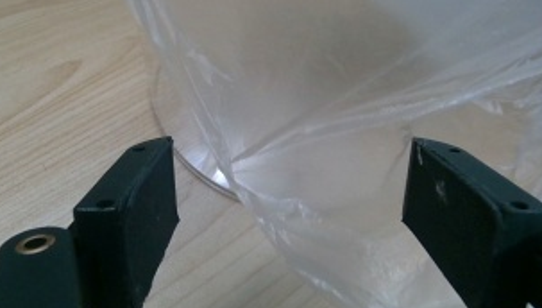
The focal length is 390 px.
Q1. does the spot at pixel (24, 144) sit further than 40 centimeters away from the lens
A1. No.

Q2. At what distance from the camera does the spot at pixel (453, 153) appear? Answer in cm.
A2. 9

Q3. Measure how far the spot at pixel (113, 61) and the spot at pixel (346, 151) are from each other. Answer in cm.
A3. 13

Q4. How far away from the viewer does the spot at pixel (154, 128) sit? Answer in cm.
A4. 18

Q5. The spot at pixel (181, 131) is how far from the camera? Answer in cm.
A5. 18

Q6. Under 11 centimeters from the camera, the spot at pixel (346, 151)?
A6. No.

